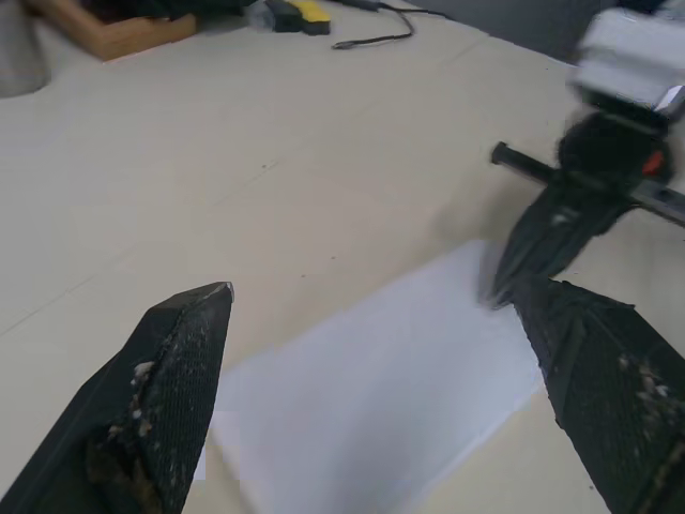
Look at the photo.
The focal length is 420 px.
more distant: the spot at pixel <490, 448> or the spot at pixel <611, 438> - The spot at pixel <490, 448>
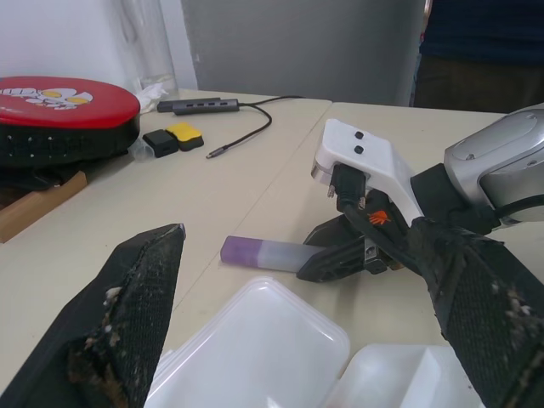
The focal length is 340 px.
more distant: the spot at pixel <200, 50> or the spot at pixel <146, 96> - The spot at pixel <200, 50>
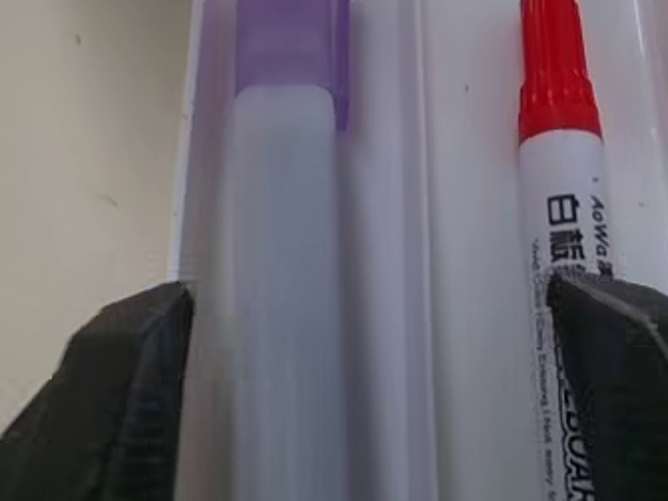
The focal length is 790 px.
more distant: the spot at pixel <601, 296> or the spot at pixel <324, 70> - The spot at pixel <324, 70>
